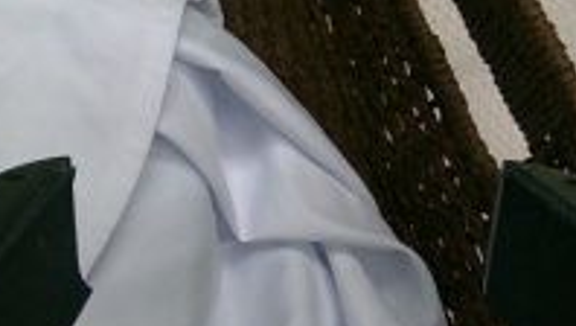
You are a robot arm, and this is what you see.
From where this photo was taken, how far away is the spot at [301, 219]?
roughly 213 millimeters
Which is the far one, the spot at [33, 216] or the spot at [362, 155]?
the spot at [362, 155]
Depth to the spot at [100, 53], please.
roughly 186 millimeters
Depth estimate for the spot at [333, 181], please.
roughly 225 millimeters
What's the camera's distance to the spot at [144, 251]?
roughly 175 millimeters
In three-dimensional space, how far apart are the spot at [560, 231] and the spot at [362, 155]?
roughly 186 millimeters
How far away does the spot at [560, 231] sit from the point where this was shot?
roughly 87 millimeters
